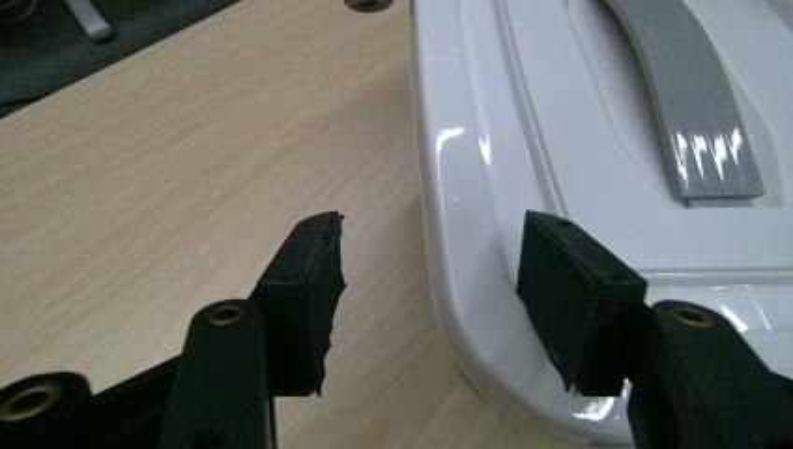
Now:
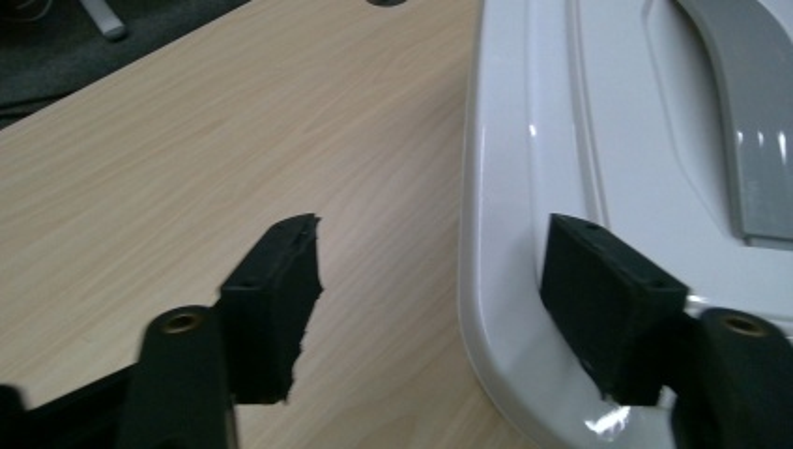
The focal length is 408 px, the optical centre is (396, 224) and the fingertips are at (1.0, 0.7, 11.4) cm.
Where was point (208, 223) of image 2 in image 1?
[183, 229]
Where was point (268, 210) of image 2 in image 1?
[244, 216]
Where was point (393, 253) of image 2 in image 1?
[369, 260]
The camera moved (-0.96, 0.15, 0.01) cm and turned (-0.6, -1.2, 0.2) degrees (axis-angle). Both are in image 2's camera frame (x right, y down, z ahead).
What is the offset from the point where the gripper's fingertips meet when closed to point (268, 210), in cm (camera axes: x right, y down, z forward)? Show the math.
In image 1: (244, 216)
Lens distortion: small
Corrected for the turn = (244, 216) rotated by (0.6, 1.2, -0.2) degrees = (254, 212)
Parallax in x = 254 − 268 = -14 px
Pixels from centre = 254 − 396 = -142 px
Depth = (focal length × move right − pixels from centre × move ahead) ÷ parallax = (408 × (-0.96) − (-142) × 0.01) ÷ (-14) = (-391.68 − (-1.42)) ÷ (-14) = -390.26 ÷ (-14) = 27.9 cm
Right of the camera = (x − centre x) × depth ÷ focal length = (268 − 396) × 27.9 ÷ 408 = -8.8 cm
Down from the camera = (y − centre y) × depth ÷ focal length = (210 − 224) × 27.9 ÷ 408 = -1.0 cm
Offset = (right, down, depth) − fingertips = (-8.8, -1.0, 27.9) − (1.0, 0.7, 11.4) = (-9.8, -1.7, 16.5) cm
Between the fingers? no
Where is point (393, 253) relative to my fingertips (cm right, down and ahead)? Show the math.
In image 1: (369, 260)
Lens distortion: small
Corrected for the turn = (369, 260) rotated by (0.6, 1.2, -0.2) degrees = (378, 256)
Parallax in x = 378 − 393 = -15 px
Pixels from centre = 378 − 396 = -18 px
Depth = (focal length × move right − pixels from centre × move ahead) ÷ parallax = (408 × (-0.96) − (-18) × 0.01) ÷ (-15) = (-391.68 − (-0.18)) ÷ (-15) = -391.5 ÷ (-15) = 26.1 cm
Right of the camera = (x − centre x) × depth ÷ focal length = (393 − 396) × 26.1 ÷ 408 = -0.2 cm
Down from the camera = (y − centre y) × depth ÷ focal length = (253 − 224) × 26.1 ÷ 408 = 1.9 cm
Offset = (right, down, depth) − fingertips = (-0.2, 1.9, 26.1) − (1.0, 0.7, 11.4) = (-1.2, 1.2, 14.7) cm
Between the fingers? no
